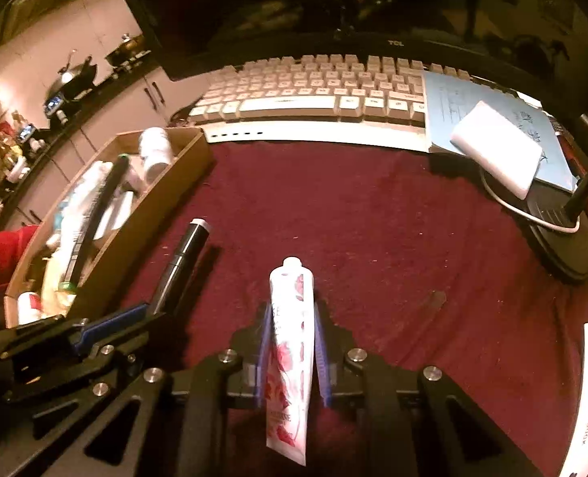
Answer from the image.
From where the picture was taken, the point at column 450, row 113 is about 170 millimetres away.
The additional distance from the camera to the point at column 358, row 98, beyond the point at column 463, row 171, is 35 millimetres.
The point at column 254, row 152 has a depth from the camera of 232 millimetres.
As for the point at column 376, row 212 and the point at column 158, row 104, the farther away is the point at column 158, row 104.
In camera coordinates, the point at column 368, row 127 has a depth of 215 millimetres.
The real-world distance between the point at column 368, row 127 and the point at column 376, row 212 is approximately 102 millimetres.
